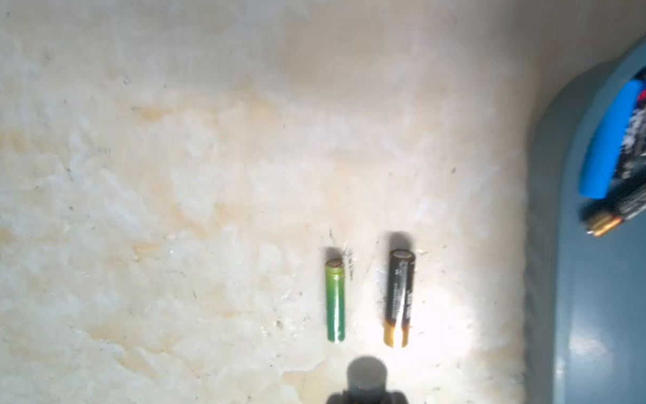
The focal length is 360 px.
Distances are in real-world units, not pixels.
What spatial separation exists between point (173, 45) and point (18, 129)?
0.10 metres

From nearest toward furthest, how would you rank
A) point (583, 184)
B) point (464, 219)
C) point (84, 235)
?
point (583, 184), point (464, 219), point (84, 235)

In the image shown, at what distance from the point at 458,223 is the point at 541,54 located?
8.4 centimetres

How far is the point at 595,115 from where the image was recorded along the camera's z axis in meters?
0.10

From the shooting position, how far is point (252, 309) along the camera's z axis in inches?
8.46

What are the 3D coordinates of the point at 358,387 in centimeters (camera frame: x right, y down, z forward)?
(0.9, 4.1, 8.4)

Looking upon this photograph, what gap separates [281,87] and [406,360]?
6.15 inches

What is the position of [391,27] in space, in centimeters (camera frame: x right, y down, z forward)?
(3.3, -7.6, 16.4)

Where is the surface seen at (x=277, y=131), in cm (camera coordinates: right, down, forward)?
(-2.2, -3.3, 18.7)

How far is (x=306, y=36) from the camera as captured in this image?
6.83 inches

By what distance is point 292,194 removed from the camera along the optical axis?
0.19 metres

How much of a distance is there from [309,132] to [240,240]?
0.07 metres

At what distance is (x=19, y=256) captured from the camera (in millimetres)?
237

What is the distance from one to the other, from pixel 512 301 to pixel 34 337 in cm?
28.8

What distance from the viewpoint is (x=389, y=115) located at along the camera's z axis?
0.17 metres

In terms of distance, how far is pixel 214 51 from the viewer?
0.18 metres

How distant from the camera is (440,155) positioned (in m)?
0.17

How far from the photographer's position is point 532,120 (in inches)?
6.26

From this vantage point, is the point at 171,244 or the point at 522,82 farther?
the point at 171,244

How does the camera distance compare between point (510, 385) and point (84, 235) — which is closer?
point (510, 385)

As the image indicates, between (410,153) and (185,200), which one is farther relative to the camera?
(185,200)

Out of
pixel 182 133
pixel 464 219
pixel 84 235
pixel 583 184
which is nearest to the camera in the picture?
pixel 583 184

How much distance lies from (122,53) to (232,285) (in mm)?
125
